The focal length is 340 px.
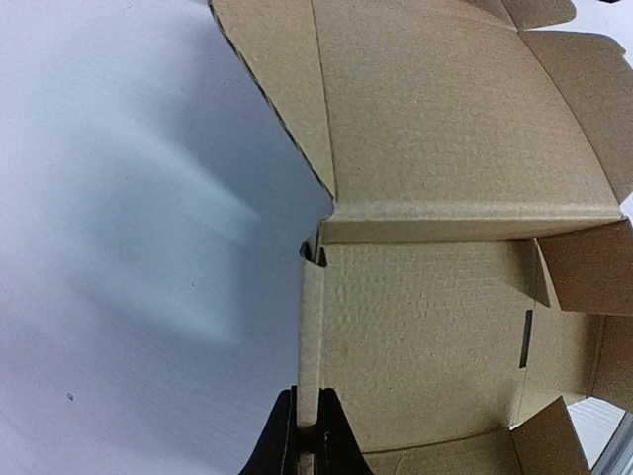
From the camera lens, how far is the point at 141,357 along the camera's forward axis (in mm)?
129

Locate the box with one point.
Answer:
[445,148]

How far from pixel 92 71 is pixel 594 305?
25.5cm

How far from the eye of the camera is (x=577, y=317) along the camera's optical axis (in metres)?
0.137

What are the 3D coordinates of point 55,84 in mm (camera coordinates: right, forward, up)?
(-129, 128, 76)

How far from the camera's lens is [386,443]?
13.2 centimetres

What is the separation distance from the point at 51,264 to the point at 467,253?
188mm

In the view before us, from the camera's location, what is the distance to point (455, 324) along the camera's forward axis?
13.3 cm

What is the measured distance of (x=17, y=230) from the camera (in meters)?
0.126

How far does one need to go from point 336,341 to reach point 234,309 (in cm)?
4.3

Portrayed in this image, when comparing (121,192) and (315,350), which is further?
(121,192)

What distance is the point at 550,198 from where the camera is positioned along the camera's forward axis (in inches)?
3.06

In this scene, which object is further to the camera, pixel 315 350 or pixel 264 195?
pixel 264 195

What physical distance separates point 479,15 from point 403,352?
0.546 feet

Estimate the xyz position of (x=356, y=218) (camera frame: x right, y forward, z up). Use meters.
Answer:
(0.011, 0.075, 0.003)

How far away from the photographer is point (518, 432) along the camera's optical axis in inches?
4.98

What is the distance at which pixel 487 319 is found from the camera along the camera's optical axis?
0.438 ft
